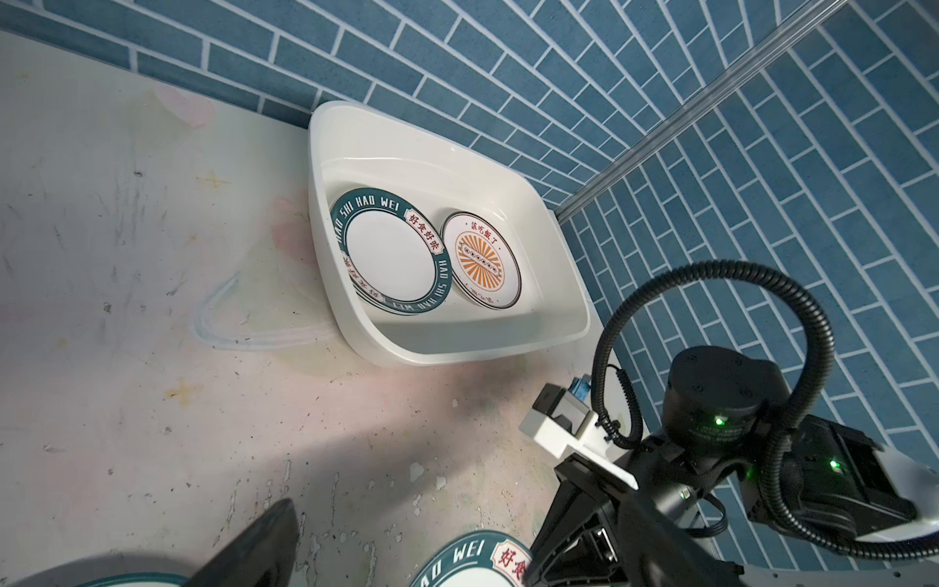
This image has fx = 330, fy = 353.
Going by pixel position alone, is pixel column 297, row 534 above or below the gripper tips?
Below
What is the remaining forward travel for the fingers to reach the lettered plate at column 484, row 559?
156 millimetres
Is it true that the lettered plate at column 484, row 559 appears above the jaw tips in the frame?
No
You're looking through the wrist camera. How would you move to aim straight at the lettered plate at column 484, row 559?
Right: 28 millimetres and down: 315 millimetres
